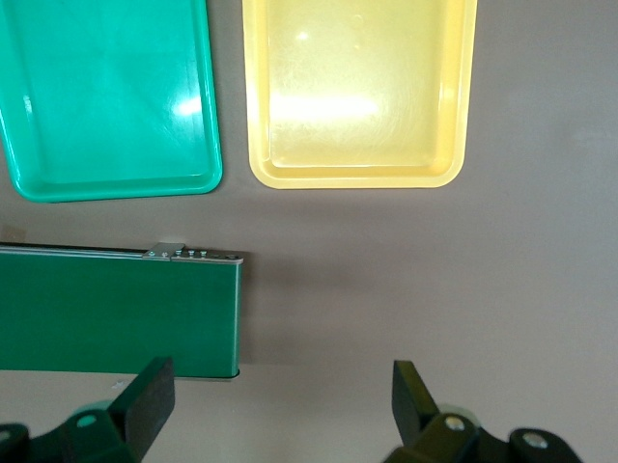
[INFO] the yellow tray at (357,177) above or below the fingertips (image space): above
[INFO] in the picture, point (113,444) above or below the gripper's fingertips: below
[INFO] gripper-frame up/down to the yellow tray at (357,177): 9.3 cm up
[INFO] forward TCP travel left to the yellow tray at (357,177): 31.8 cm
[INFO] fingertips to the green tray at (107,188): 40.0 cm
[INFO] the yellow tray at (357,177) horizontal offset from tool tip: 7.2 cm to the right
